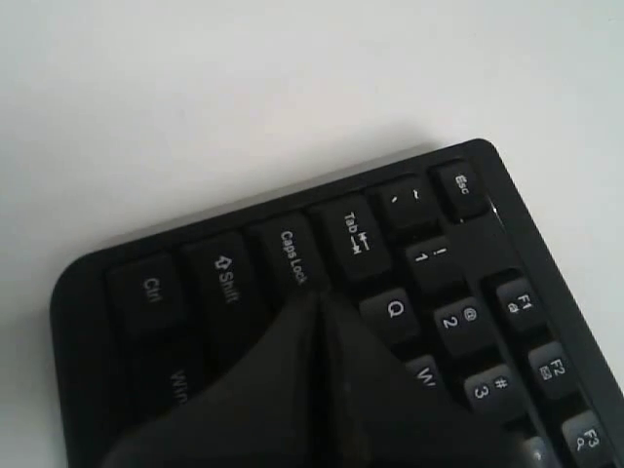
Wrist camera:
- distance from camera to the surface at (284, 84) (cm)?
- 17.0 cm
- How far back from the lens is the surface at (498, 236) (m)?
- 0.146 m
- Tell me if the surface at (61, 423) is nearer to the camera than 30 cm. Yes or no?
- yes
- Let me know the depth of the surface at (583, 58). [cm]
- 20.1 cm
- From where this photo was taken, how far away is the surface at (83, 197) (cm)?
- 14.4 cm
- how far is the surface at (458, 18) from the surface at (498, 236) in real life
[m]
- 0.099 m
